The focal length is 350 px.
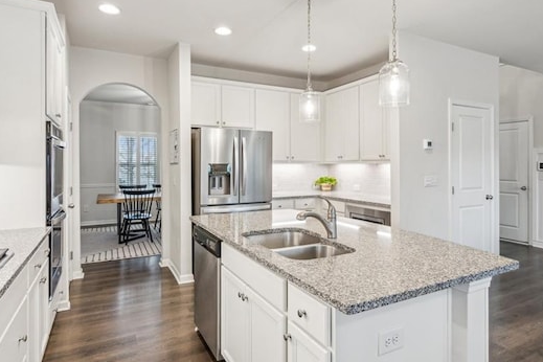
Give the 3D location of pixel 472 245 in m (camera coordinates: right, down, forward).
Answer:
(2.38, 0.76, 4.11)

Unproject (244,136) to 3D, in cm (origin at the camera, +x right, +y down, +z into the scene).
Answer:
(-33, -54, 416)

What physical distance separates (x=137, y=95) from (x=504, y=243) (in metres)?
7.28

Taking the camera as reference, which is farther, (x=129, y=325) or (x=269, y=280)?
(x=129, y=325)

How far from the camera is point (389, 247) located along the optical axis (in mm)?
1833

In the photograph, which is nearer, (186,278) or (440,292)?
(440,292)

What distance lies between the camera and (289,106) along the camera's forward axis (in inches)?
195

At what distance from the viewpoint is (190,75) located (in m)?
4.31

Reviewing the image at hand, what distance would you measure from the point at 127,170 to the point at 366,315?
24.6 ft

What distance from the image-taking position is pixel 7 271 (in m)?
1.57

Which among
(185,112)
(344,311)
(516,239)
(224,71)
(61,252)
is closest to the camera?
(344,311)

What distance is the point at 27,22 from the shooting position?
2.26 metres

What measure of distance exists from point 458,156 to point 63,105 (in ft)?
13.6

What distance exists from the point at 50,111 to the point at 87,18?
121 cm

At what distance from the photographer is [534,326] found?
2.88 metres

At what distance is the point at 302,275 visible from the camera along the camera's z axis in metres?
1.38

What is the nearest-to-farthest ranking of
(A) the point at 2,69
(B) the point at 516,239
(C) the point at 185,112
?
1. (A) the point at 2,69
2. (C) the point at 185,112
3. (B) the point at 516,239

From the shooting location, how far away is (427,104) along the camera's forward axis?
3.73 meters

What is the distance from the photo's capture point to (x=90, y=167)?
749 centimetres

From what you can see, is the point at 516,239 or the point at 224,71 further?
the point at 516,239

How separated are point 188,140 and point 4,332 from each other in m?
2.66

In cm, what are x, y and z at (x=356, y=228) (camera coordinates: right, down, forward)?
(57, 32, 233)

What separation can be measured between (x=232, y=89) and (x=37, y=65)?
99.9 inches
